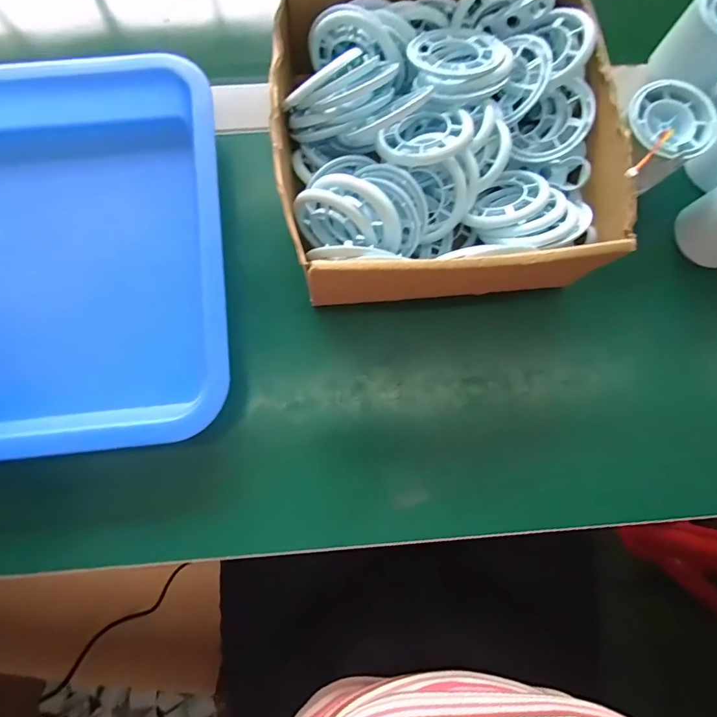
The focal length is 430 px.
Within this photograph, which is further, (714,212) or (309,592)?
(309,592)

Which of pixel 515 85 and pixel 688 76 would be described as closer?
pixel 515 85

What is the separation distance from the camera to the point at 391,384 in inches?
11.44

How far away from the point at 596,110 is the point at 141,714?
117.9 centimetres

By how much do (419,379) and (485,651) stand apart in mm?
318

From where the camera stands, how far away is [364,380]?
29.0 cm

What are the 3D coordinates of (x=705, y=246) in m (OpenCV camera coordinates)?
(0.238, -0.077, 0.302)

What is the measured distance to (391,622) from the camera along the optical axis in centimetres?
41.6

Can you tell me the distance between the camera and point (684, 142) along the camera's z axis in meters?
0.280

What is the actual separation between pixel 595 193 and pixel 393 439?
20.1 cm

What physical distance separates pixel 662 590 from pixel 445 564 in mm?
752

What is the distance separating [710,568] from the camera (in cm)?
81.7

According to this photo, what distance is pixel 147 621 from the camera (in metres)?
0.820

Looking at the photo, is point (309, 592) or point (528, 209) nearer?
point (528, 209)

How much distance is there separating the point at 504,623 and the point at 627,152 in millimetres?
439

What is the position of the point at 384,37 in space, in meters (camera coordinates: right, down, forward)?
(0.015, -0.197, 0.260)

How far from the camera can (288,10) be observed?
0.272 m

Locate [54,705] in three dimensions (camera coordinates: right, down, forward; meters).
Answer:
(-0.580, 0.661, 0.799)

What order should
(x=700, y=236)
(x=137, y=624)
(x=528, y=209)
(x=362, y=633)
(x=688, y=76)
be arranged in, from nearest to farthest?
1. (x=528, y=209)
2. (x=700, y=236)
3. (x=688, y=76)
4. (x=362, y=633)
5. (x=137, y=624)

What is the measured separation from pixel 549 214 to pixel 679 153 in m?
0.095

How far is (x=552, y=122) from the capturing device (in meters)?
0.282

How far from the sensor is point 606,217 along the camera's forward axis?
26.4 cm

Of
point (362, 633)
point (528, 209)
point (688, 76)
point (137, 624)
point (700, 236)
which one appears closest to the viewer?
point (528, 209)
